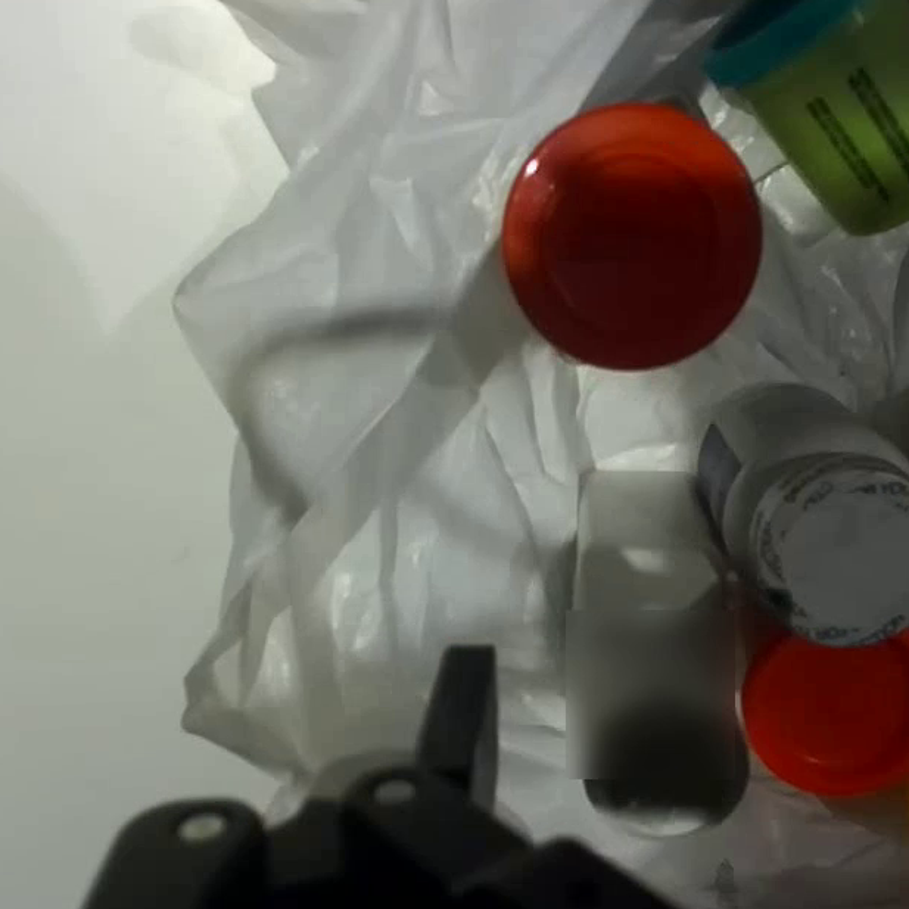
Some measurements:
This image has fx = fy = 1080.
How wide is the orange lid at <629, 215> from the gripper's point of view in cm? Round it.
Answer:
4 cm
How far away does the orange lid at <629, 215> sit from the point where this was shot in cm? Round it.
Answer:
Around 18 cm.
